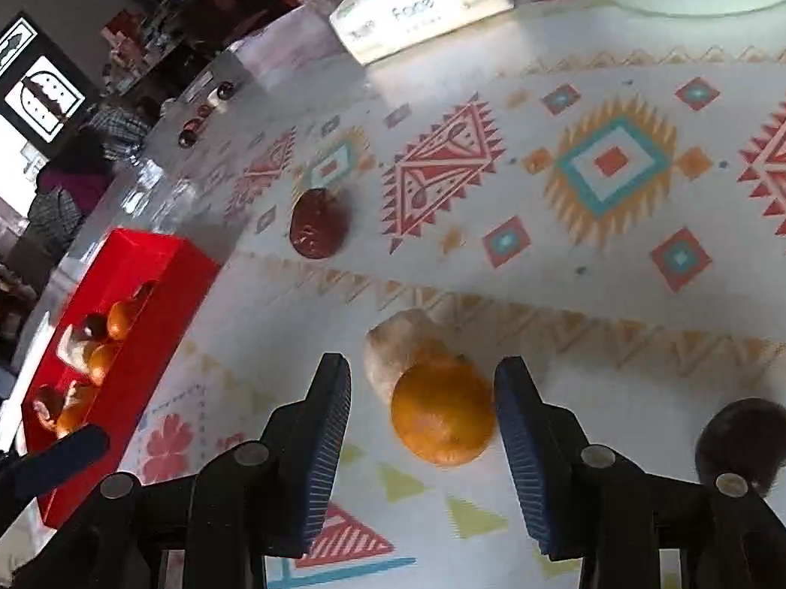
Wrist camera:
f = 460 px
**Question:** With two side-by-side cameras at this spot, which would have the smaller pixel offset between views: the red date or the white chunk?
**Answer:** the red date

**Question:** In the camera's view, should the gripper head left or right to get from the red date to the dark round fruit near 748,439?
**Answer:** right

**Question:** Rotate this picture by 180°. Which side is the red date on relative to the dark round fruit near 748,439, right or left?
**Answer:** right

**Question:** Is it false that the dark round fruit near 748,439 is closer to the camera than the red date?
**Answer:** no

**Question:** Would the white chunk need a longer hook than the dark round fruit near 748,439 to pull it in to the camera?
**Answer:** yes

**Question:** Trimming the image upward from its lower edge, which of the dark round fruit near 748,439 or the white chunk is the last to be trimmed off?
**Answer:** the white chunk

